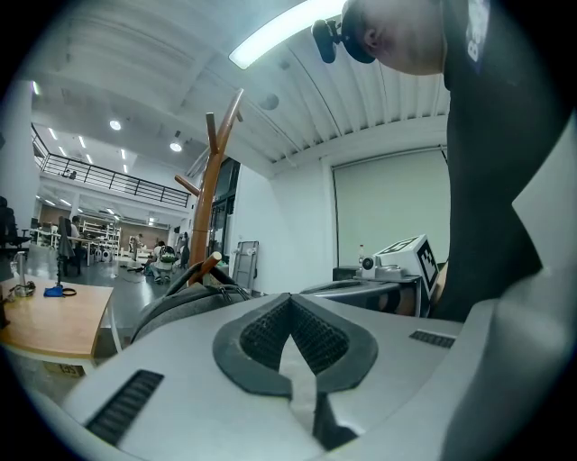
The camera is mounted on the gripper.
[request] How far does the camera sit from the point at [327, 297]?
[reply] 4.3 inches or so.
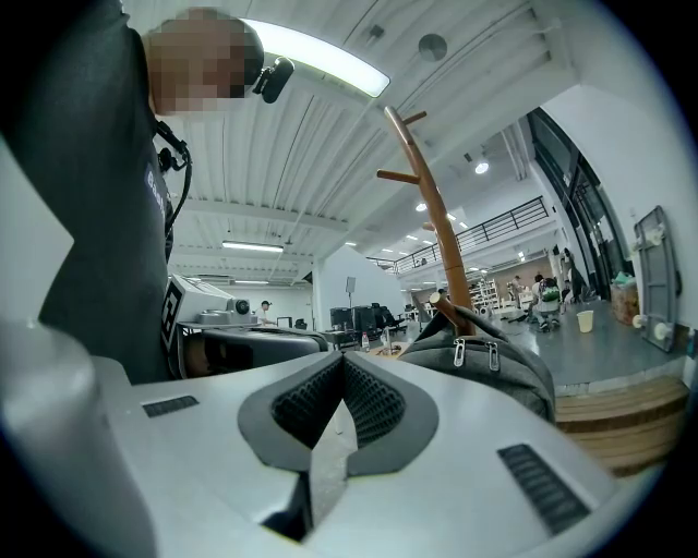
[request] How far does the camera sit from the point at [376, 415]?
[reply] 2.7 inches or so.
